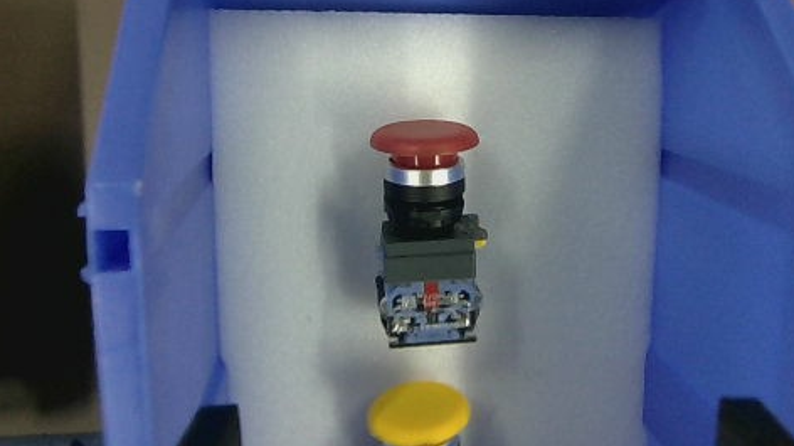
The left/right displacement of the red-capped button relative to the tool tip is 0.9 cm left.
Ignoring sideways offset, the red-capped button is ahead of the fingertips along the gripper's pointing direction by 11.1 cm.
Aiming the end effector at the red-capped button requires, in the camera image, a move up.
